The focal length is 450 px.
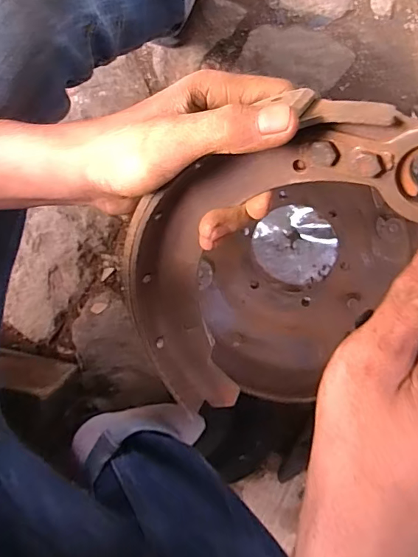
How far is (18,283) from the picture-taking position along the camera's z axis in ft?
2.231

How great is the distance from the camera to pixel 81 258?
0.665m

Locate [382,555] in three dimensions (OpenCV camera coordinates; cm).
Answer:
(6.7, 9.5, 20.4)

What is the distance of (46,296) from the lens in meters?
0.678

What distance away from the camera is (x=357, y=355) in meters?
0.189

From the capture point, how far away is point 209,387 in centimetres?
32.4

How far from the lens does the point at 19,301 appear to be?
681 millimetres

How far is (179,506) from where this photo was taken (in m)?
0.482

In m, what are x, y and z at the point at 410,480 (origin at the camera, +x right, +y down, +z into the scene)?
(0.074, 0.066, 0.186)

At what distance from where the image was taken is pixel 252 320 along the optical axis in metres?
0.507

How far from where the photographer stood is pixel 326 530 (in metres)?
0.211
